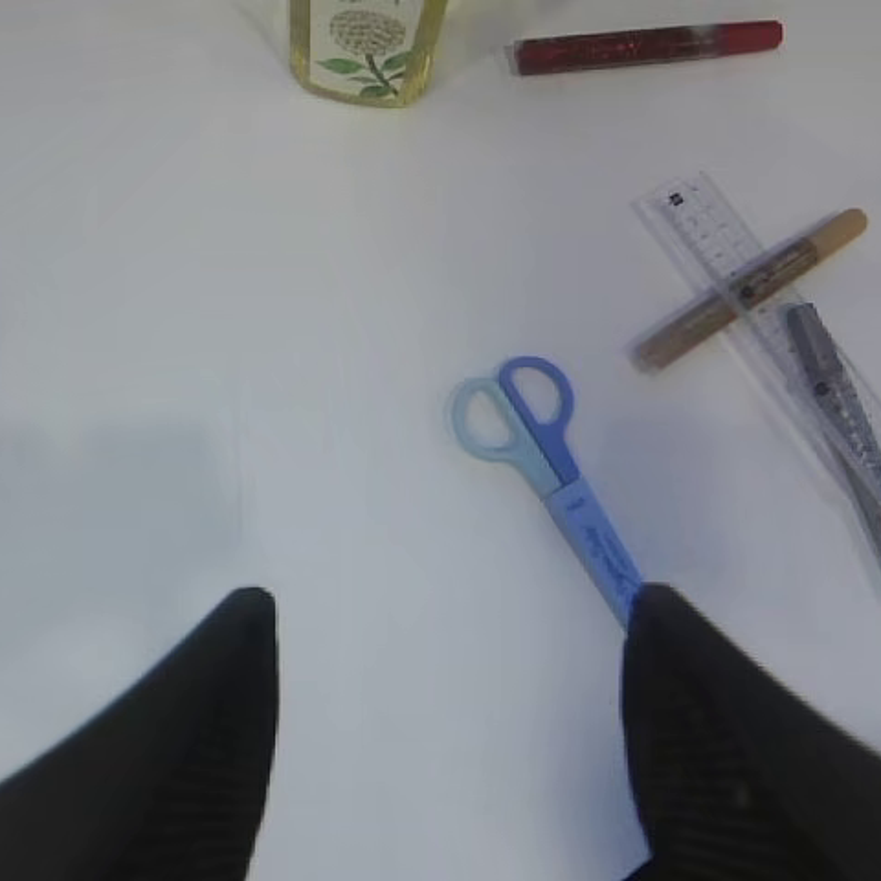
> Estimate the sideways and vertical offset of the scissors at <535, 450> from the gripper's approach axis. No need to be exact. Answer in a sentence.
To line the gripper up with the scissors at <535, 450> in its own frame, it should move 4 centimeters right and 7 centimeters down.
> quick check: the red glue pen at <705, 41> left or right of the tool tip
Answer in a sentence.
To bring the tool in line with the red glue pen at <705, 41>, nudge it right.
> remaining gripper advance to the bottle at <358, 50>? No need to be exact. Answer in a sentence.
Projected onto the approach axis, the distance from the fingertips to the bottle at <358, 50> comes to 28 centimeters.
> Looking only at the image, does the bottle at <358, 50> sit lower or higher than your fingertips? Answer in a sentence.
In the image, the bottle at <358, 50> appears higher than the fingertips.
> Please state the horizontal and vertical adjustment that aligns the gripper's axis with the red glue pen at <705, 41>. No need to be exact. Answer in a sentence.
The alignment correction needed for the red glue pen at <705, 41> in the gripper's frame is 12 centimeters right and 8 centimeters up.
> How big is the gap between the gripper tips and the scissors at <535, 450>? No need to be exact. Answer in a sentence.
The distance from the fingertips to the scissors at <535, 450> is 24 centimeters.
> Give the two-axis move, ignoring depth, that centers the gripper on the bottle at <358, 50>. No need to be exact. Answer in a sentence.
In its own frame, the gripper should go toward the bottle at <358, 50> by 3 centimeters left and 8 centimeters up.
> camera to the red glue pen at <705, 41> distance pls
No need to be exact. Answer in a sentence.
The photo places the red glue pen at <705, 41> at a depth of 42 centimeters.
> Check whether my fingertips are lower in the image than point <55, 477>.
Yes.
